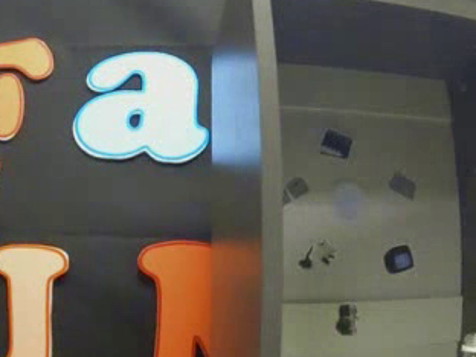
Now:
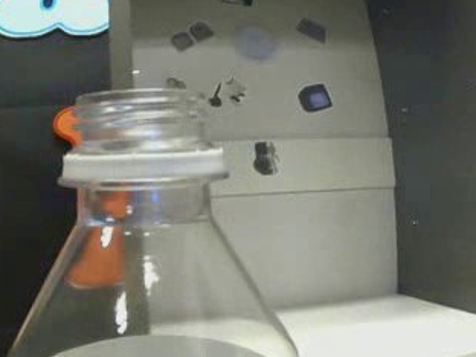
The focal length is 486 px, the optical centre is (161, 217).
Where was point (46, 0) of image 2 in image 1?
[133, 118]
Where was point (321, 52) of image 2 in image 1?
[408, 210]
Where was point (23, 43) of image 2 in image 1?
[108, 165]
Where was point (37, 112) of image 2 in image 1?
[121, 243]
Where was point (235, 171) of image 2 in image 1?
[318, 332]
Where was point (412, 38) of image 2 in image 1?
out of view
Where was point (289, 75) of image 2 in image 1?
[377, 235]
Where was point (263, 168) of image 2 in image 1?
[344, 329]
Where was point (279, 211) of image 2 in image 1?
out of view
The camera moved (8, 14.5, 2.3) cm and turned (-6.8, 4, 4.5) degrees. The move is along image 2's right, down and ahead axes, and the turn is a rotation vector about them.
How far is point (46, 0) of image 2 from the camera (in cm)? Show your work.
In image 1: (133, 118)
Lens distortion: too large to triangulate
Depth ≈ 74.2 cm
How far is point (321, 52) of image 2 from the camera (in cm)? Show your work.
In image 1: (408, 210)
Lens distortion: too large to triangulate
Depth ≈ 62.0 cm
